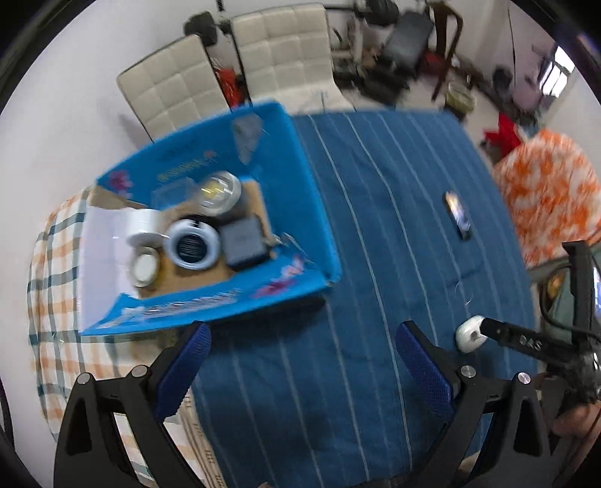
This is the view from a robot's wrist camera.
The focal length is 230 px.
What would you say the width of the grey square block is? A rough figure will do.
5 centimeters

What is the depth value of the small round tin at pixel (x=145, y=265)? A rough figure will do.
28 centimeters

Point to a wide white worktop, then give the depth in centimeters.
I can't spot any wide white worktop.

